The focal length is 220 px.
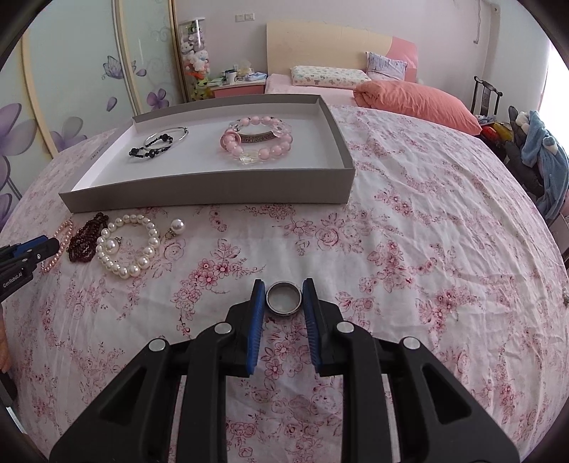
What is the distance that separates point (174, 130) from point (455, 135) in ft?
1.702

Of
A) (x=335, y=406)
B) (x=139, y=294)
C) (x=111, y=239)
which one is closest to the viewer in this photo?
(x=335, y=406)

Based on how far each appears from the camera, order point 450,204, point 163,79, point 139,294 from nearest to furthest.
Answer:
point 139,294, point 450,204, point 163,79

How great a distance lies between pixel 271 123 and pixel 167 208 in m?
0.157

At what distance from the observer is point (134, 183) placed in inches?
5.95

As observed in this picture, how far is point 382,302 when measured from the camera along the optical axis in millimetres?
121

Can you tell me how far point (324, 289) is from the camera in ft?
0.423

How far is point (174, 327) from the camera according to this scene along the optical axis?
0.112m

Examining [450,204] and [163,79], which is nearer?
[450,204]

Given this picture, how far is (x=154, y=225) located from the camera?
0.163 m

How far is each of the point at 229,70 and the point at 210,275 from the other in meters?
2.171

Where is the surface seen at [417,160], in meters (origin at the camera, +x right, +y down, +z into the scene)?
(0.166, -0.088, 0.227)

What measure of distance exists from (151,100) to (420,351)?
196.2 centimetres

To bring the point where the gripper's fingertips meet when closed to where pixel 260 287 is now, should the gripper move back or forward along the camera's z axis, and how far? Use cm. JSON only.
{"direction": "back", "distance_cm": 1.8}

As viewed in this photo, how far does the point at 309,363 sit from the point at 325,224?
0.098 m

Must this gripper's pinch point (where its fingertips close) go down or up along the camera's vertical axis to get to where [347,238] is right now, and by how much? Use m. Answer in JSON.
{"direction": "up", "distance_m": 0.032}

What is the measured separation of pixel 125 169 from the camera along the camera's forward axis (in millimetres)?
224

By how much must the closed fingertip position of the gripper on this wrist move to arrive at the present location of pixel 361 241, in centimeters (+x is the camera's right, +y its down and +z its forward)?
(5.5, -2.9, 2.2)

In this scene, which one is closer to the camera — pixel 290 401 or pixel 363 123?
pixel 290 401

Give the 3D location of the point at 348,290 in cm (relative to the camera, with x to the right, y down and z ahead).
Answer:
(4.0, 3.6, 12.8)

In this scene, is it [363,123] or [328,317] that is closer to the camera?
[328,317]

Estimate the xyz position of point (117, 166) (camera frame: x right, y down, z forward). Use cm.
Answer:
(-23.4, -9.1, 23.2)

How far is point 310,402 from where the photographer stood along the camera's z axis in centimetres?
8.7

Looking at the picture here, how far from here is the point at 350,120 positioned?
291 millimetres

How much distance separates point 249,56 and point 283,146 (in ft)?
6.832

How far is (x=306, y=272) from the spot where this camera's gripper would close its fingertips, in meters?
0.018

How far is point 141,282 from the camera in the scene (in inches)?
5.15
